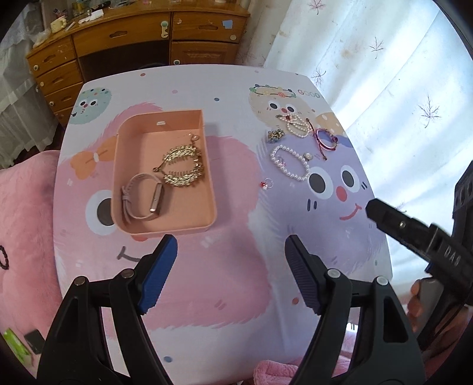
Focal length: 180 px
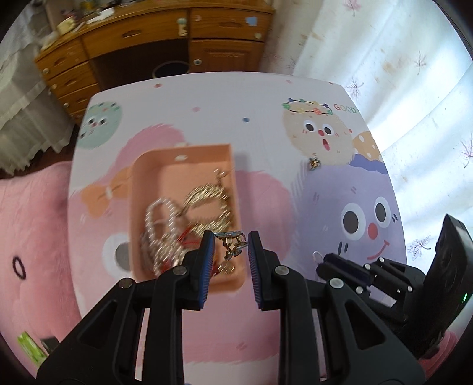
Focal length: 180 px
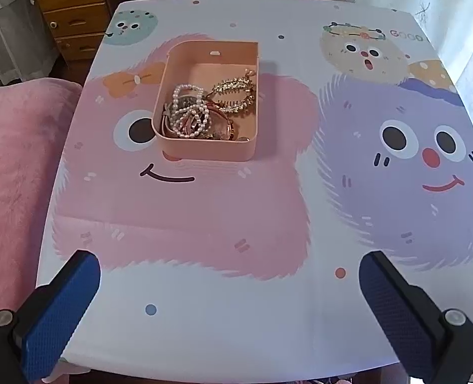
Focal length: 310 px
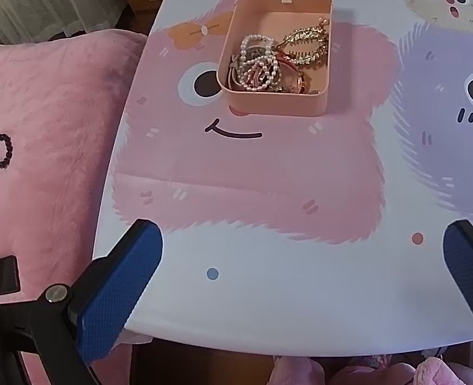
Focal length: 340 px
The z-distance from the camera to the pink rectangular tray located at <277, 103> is 37 cm.
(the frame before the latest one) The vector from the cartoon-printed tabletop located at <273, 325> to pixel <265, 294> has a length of 4 cm.
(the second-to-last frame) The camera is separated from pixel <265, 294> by 33 cm.
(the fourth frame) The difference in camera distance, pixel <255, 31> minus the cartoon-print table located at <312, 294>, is 11 cm.
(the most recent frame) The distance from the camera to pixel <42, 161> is 64 cm.
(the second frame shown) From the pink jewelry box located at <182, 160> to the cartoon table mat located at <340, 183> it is 27 cm.
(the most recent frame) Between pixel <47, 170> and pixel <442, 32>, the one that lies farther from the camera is pixel <47, 170>.
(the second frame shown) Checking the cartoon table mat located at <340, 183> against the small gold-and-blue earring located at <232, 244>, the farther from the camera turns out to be the cartoon table mat.
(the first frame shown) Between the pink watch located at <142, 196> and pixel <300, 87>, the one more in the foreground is the pink watch located at <142, 196>.
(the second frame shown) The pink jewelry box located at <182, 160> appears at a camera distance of 25 cm.
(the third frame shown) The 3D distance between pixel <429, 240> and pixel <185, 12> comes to 58 cm.
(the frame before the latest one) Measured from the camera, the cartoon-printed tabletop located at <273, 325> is 31 cm away.
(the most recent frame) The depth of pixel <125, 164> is 42 cm.
